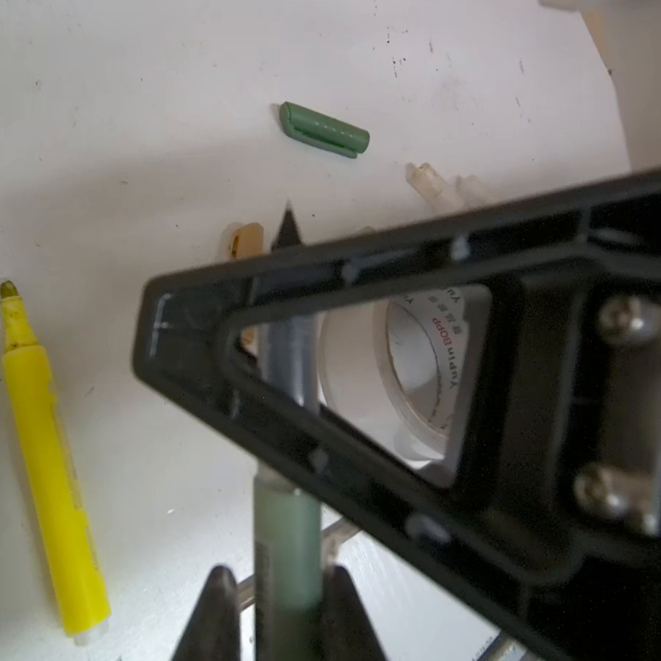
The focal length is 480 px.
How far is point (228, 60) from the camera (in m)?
0.273
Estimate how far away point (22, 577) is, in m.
0.167
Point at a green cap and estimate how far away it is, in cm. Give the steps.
Location: (323, 130)
Edge pixels: (277, 115), (366, 148)
Apparent span = √((366 − 277)² + (148 − 115)²) = 95 px
True span ≈ 5.8 cm
Depth = focal length × true span ÷ apparent span = 480 × 5.8 ÷ 95 = 29.3 cm
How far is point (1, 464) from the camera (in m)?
0.173
